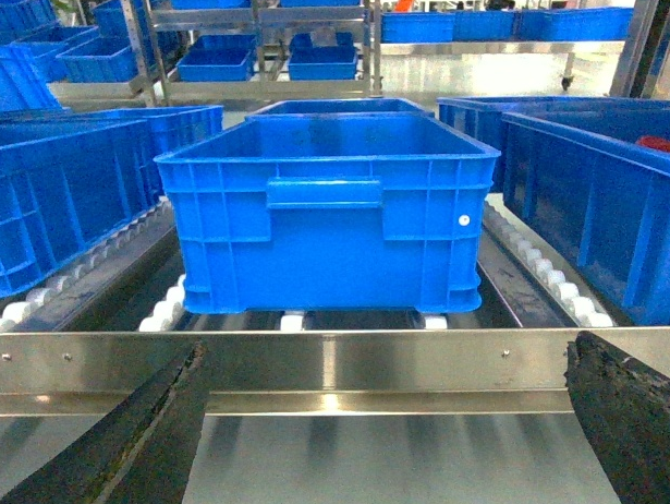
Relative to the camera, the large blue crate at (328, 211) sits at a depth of 39.5 cm.
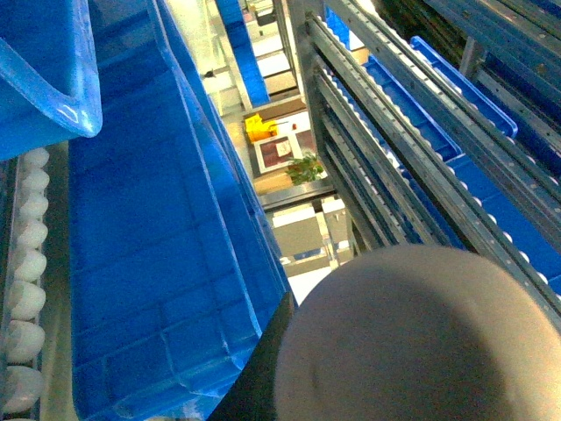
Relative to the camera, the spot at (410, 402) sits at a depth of 6.5 cm.
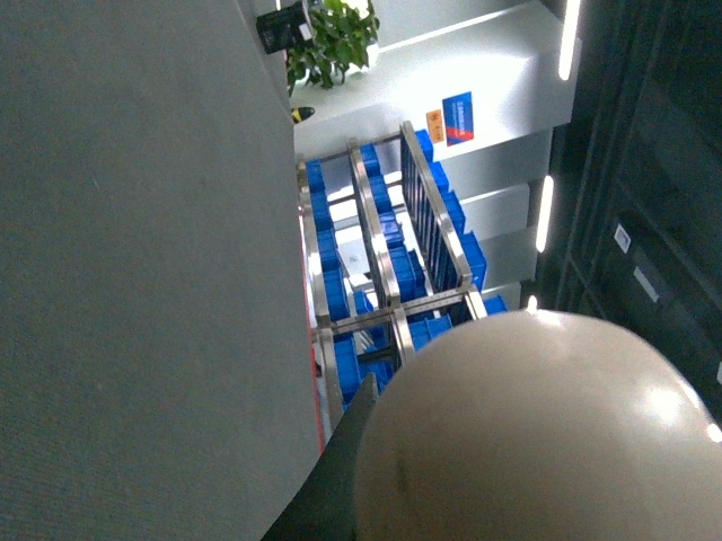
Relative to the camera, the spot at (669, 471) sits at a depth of 6.5 cm.
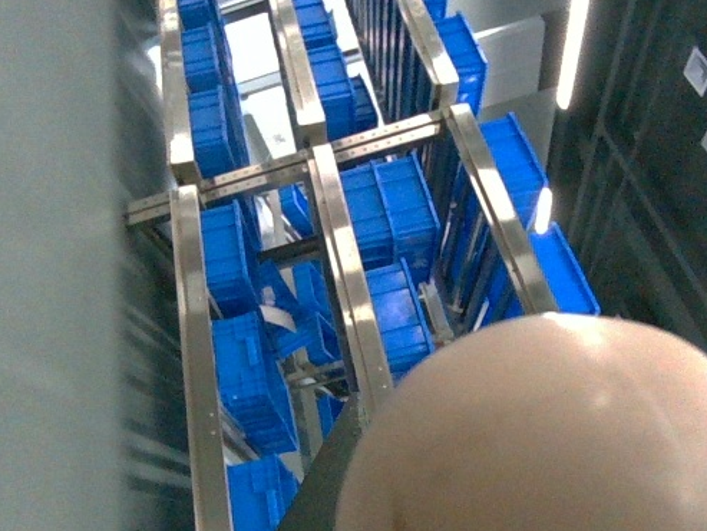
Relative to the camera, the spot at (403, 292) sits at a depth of 184.4 cm.
